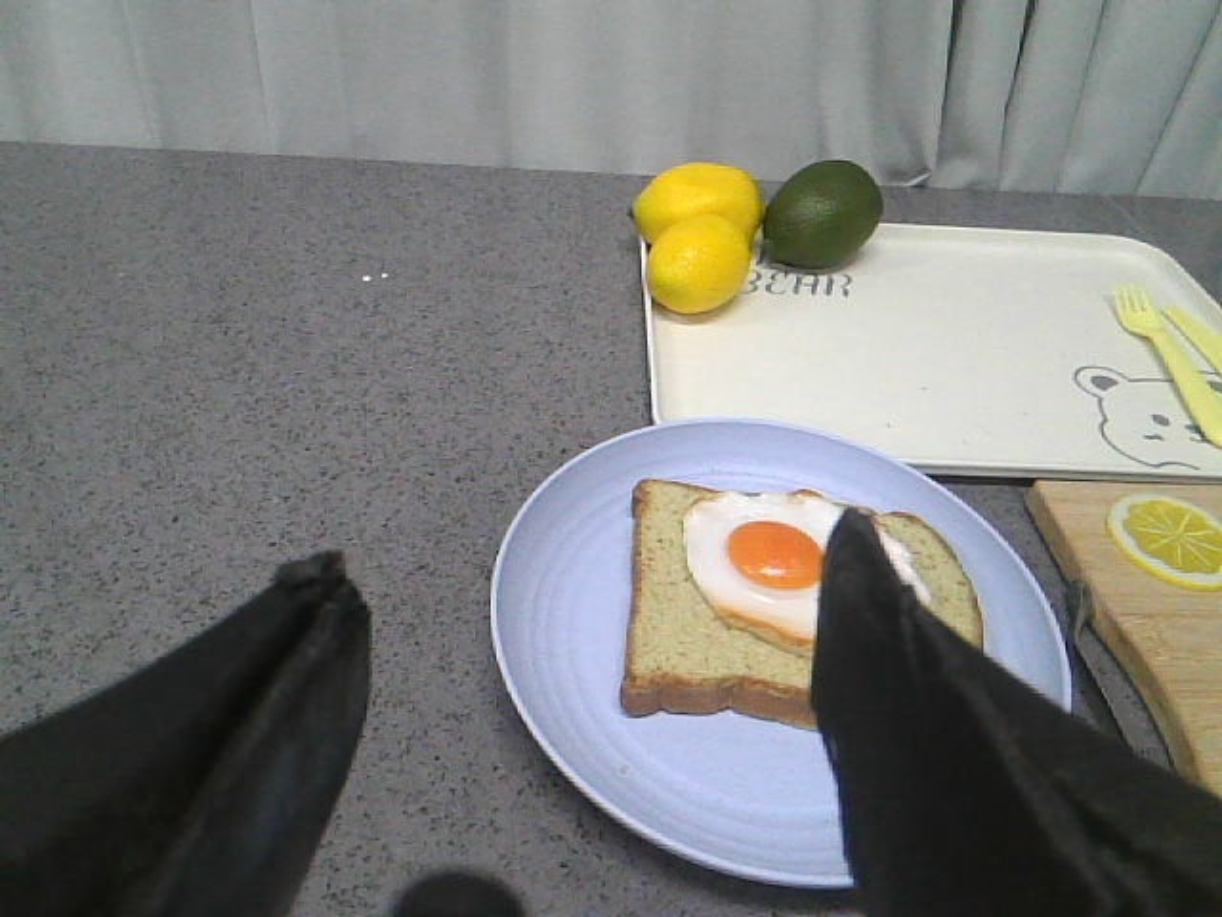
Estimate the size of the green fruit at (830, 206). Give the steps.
Real size ~ 8.1 cm
Opposite edges: (777, 260), (866, 171)
Size in pixels = sqrt((866 - 777)**2 + (260 - 171)**2) = 126 px
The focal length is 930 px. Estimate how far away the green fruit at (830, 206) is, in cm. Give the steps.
Depth = focal length * real size / size in pixels = 930 * 8.1 / 126 = 59.8 cm
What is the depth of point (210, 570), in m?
0.407
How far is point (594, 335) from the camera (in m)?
0.570
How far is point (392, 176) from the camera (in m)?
0.728
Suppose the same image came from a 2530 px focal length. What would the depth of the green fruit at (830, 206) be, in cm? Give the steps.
Depth = focal length * real size / size in pixels = 2530 * 8.1 / 126 = 162.6 cm
